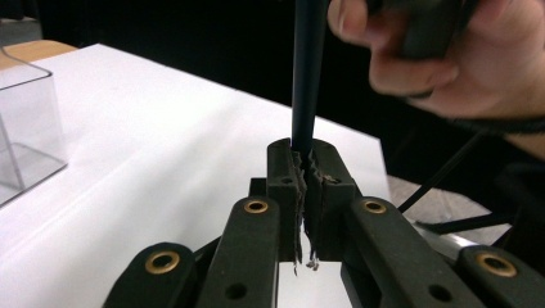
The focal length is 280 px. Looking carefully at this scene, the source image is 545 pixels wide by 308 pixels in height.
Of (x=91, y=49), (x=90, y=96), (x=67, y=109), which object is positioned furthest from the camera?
(x=91, y=49)

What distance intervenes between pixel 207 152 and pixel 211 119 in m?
0.074

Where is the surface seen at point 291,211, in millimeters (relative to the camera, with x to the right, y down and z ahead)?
(5, 16, 78)

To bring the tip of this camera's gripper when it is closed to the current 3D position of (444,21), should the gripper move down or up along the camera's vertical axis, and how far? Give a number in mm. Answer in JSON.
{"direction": "up", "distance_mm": 72}

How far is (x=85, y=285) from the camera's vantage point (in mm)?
175

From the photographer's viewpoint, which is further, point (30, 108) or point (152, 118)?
point (152, 118)

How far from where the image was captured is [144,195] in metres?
0.245

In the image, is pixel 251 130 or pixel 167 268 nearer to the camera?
pixel 167 268

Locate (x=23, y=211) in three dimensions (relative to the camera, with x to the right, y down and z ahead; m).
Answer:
(-0.183, 0.042, 0.204)

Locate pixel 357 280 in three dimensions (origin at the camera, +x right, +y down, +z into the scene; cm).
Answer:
(2.2, 3.3, 7.3)

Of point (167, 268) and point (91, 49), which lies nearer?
point (167, 268)

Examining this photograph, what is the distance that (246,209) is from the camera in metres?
0.071

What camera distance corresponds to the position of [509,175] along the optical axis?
1.032 ft

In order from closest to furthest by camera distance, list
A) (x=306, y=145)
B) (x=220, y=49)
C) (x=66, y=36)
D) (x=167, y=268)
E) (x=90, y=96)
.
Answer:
(x=167, y=268), (x=306, y=145), (x=90, y=96), (x=220, y=49), (x=66, y=36)

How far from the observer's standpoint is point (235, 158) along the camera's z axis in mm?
324

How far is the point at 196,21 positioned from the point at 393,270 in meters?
0.925

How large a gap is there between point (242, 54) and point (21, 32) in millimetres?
1755

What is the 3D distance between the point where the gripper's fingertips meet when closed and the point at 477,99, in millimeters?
127

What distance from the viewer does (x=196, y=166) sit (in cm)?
29.4

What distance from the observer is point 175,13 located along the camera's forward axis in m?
0.851

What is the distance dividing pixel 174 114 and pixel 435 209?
4.772ft

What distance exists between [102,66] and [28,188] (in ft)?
0.873

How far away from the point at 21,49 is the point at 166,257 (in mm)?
563

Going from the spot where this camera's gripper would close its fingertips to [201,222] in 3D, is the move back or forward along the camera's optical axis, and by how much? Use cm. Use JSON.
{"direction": "forward", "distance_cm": 12.5}

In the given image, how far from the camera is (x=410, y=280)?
0.050 meters

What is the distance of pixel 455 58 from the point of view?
6.19 inches

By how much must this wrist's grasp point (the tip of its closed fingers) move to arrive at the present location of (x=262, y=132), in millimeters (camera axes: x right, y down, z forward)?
(-23, -37, 274)
